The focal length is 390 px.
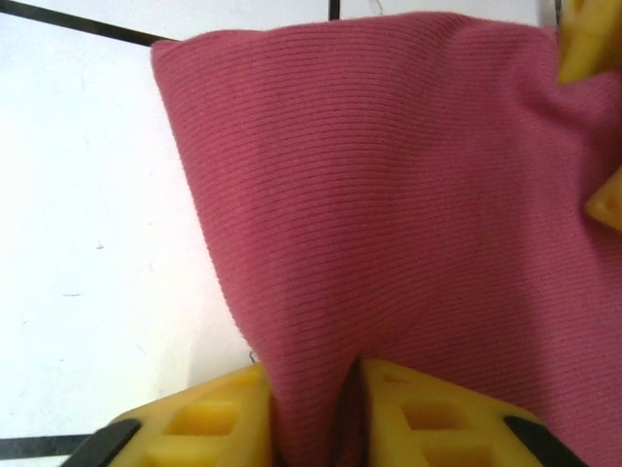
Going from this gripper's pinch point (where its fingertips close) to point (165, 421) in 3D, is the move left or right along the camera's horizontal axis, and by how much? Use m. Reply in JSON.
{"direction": "left", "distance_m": 0.027}

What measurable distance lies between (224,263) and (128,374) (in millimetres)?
35

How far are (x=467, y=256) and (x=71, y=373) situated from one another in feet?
0.33

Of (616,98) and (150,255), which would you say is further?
(616,98)

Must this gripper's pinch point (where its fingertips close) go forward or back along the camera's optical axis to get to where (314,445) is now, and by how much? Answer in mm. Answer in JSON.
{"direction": "back", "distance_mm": 17}

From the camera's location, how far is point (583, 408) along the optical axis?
102 millimetres

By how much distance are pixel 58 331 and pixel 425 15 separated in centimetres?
13.1

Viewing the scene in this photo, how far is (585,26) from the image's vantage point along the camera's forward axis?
4.68 inches

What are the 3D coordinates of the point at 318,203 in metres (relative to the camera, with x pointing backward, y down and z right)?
(-0.080, -0.007, 0.002)

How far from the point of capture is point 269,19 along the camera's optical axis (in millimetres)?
116

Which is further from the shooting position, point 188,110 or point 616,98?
point 616,98

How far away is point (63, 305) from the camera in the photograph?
8.5 cm

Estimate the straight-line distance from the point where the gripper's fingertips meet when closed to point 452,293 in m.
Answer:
0.04

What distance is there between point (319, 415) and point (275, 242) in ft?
0.12

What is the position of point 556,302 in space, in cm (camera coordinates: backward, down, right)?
(-10.8, 1.8, 7.0)

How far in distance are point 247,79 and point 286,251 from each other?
0.04 metres

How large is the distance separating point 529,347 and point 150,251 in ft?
0.33

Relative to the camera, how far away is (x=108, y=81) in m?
0.10

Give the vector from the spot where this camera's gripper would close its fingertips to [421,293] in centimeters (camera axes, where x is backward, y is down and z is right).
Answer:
(-0.2, -2.1, 2.5)

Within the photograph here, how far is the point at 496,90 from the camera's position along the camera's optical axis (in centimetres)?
12.5

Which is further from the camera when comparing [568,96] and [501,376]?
[568,96]

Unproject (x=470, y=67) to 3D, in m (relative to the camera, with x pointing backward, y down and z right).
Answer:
(-0.122, -0.054, 0.051)

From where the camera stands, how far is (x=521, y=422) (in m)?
0.06

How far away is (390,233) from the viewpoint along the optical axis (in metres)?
0.09

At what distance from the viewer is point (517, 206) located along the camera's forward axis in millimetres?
117
